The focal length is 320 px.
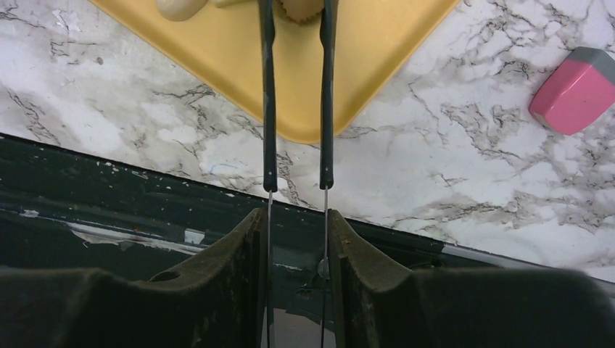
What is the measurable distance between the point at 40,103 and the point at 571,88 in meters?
0.359

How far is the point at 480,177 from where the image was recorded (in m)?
0.268

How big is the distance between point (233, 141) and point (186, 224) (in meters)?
0.088

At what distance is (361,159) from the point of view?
25.0 centimetres

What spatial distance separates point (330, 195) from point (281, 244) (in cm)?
6.6

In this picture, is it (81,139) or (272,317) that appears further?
(272,317)

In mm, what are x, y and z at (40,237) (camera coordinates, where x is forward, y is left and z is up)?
(254, 220, -50)

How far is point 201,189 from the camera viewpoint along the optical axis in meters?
0.250

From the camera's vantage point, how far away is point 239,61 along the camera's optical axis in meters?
0.205

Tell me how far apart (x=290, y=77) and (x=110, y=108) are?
125mm

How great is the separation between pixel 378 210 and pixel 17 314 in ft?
0.858

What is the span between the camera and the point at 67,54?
0.642 ft

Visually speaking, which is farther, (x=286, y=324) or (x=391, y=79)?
(x=286, y=324)

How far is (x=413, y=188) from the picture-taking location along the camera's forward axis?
26.8 centimetres

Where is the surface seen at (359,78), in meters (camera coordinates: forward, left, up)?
(0.216, -0.034, 0.067)

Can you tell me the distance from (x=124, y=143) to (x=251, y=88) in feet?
0.333

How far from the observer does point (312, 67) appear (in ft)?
0.691

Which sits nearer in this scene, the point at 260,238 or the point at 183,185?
the point at 260,238

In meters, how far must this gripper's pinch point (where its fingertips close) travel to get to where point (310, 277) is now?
0.173

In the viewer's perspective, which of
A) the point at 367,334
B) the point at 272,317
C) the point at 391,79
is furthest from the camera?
the point at 272,317

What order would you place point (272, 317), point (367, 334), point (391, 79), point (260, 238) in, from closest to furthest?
point (367, 334) → point (260, 238) → point (391, 79) → point (272, 317)

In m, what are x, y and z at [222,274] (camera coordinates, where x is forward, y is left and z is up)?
(0.071, 0.020, -0.022)

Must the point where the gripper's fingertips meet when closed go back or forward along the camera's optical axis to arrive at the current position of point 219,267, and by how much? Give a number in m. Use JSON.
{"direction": "back", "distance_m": 0.072}

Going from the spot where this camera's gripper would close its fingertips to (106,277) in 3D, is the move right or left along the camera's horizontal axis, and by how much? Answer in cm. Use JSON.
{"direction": "left", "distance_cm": 1.7}

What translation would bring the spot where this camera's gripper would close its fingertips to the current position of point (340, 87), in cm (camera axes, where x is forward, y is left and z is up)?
(6.9, -2.7, 8.0)

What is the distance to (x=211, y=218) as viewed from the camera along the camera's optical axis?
264mm

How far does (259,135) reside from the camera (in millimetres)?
233
